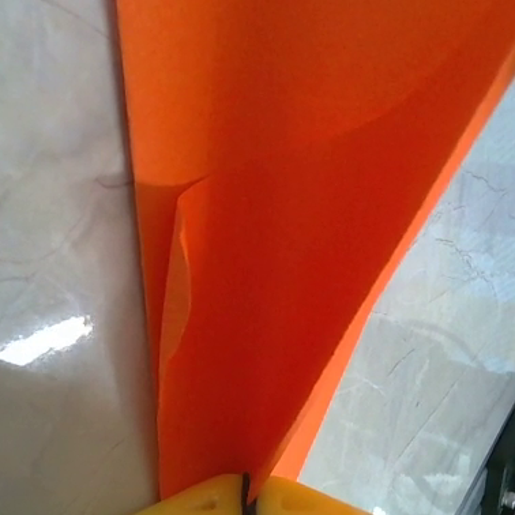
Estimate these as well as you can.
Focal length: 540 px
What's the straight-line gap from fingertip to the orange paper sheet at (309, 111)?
6.5 centimetres

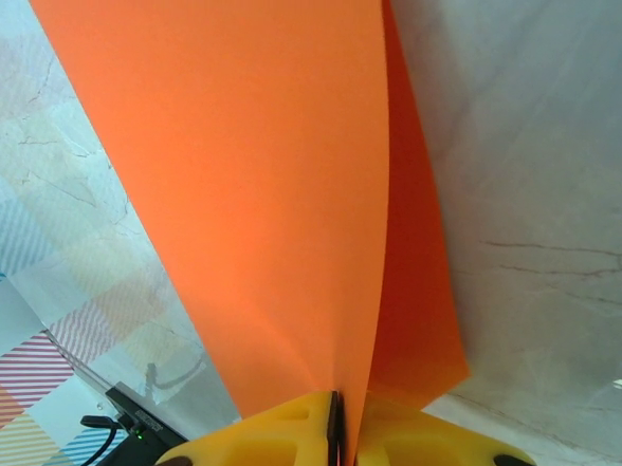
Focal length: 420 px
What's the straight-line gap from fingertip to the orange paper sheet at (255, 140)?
6.2 centimetres

